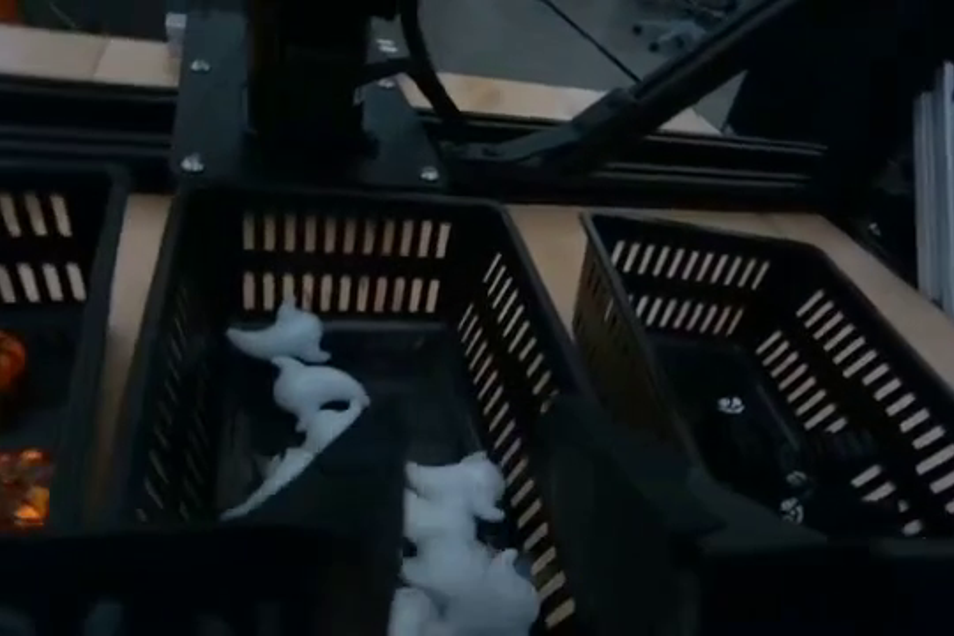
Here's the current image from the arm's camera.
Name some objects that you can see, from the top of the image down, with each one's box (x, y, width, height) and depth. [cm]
black plastic basket: [111, 189, 479, 442]; 22.7 cm
white plastic figurine: [226, 295, 104, 69]; 19.9 cm
white plastic figurine: [270, 357, 99, 63]; 18.3 cm
white plastic figurine: [406, 452, 99, 69]; 17.2 cm
white plastic figurine: [405, 489, 70, 57]; 15.7 cm
white plastic figurine: [401, 535, 90, 69]; 14.3 cm

